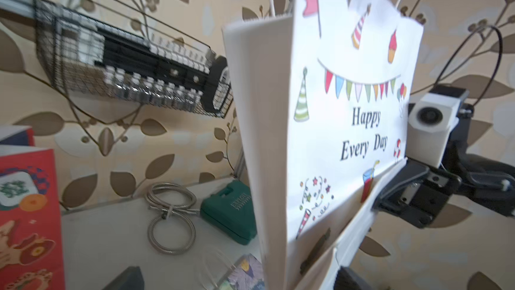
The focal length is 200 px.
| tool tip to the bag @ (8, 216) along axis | 0.135 meters |
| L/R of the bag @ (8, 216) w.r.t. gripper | left |
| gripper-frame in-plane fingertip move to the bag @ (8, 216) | left 0.294 meters, down 0.080 meters |
